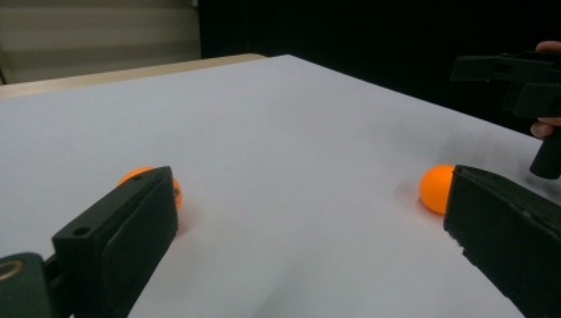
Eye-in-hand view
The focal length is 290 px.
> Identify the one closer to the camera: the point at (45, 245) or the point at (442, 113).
point at (45, 245)
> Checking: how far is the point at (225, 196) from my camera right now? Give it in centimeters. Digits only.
22
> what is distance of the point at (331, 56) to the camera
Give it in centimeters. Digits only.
104
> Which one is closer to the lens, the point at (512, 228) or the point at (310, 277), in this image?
point at (512, 228)
